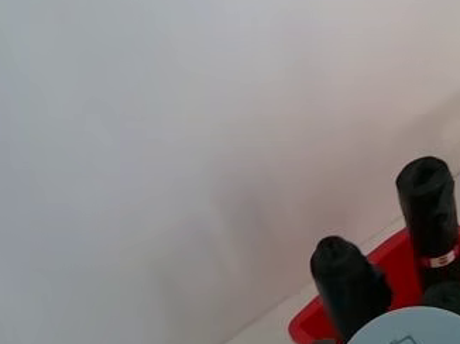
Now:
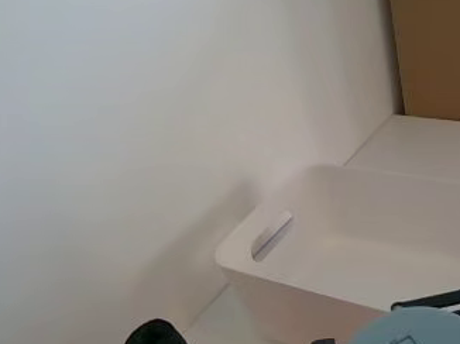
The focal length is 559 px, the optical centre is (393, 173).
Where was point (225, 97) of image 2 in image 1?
out of view
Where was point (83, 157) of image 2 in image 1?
[373, 3]
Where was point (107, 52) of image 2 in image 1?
out of view
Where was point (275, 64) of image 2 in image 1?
out of view
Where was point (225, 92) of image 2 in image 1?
out of view
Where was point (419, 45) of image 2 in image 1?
out of view
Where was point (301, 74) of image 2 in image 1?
out of view
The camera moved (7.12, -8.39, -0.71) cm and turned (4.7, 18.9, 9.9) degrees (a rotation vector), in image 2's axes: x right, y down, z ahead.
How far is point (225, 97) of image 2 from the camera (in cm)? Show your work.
Match in image 1: out of view, so can't triangulate
Estimated depth ≈ 65.5 cm
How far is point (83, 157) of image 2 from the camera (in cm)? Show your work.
Match in image 1: (373, 3)
Lens distortion: small
Corrected for the turn = (373, 3) rotated by (-4.7, -18.9, -9.9) degrees = (155, 64)
Parallax in y = 64 - 157 = -93 px
Pixels from centre = 64 - 173 = -109 px
Depth = (focal length · move down - pixels from centre · move ahead) / parallax = (559 · (-8.39) - (-109) · (-0.71)) / (-93) = (-4690.01 - 77.39) / (-93) = -4767.4 / (-93) = 51.3 cm
